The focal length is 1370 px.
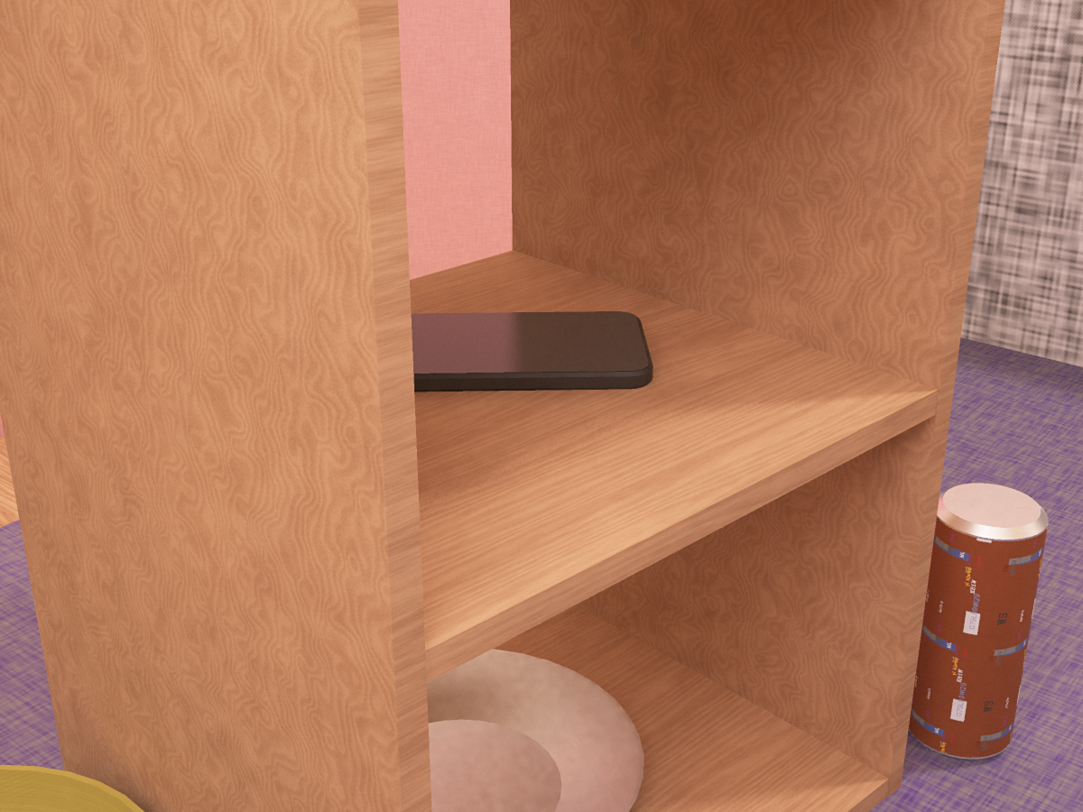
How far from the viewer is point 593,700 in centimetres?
68.8

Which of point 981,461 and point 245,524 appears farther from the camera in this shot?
point 981,461

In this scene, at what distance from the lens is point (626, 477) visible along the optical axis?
505mm

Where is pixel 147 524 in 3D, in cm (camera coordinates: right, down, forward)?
(-14.2, 4.3, 49.6)

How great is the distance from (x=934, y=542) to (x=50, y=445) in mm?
405

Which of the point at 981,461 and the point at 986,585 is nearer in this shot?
the point at 986,585

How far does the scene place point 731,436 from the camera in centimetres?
53.8

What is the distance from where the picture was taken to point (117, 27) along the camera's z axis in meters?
0.41

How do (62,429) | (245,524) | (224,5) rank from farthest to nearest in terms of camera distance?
(62,429), (245,524), (224,5)

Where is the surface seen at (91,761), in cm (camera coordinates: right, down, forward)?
(-20.2, 16.0, 61.8)

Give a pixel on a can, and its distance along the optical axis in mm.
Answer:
[976, 620], 656 mm

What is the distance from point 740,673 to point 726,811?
93mm

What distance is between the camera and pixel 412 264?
117.88 inches

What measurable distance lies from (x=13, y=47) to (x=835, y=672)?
0.46 metres

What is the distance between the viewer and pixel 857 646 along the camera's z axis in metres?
0.65

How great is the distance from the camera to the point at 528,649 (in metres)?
0.76

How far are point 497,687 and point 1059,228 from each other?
2.260ft

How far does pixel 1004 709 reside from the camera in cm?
68.0
